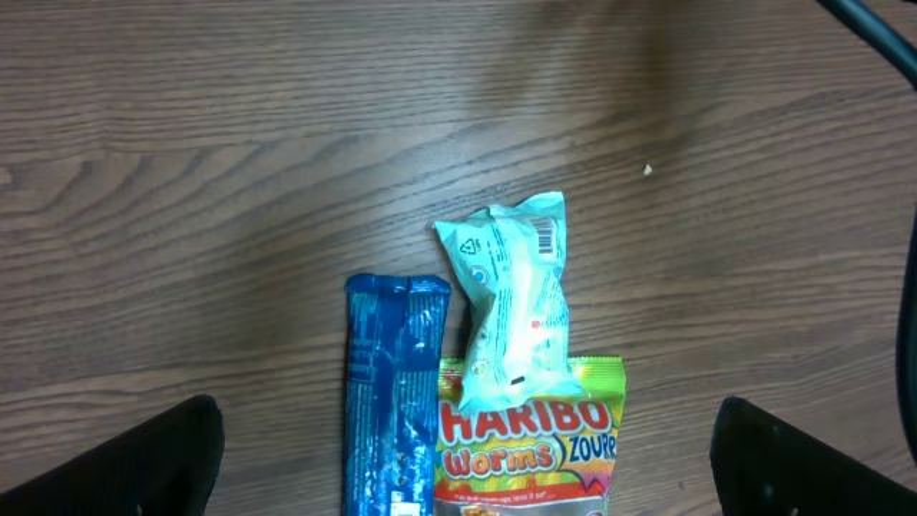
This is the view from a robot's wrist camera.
Query: Suppose wrapping paper unrolled sideways across the frame reached the blue packet at [399, 303] first and the barcode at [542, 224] second. Which edge, left or right, did it start at?
A: left
B: right
Result: A
Query: After mirroring the image left-to-right, would the blue packet at [399, 303] sit to the right or left of the barcode?
A: right
B: left
Result: A
